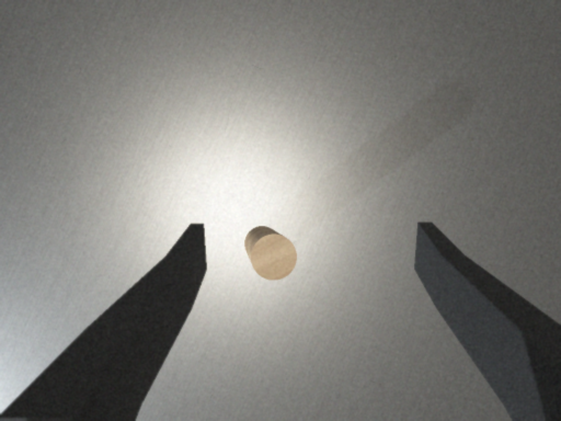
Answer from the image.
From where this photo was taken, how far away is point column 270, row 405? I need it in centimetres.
31.8 cm
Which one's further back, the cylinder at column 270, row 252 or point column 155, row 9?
point column 155, row 9
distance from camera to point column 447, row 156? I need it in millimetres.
328 mm
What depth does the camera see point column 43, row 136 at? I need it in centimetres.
29.8 cm
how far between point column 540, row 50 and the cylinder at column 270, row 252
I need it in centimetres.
24.0 cm
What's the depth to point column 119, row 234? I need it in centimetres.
30.5 cm
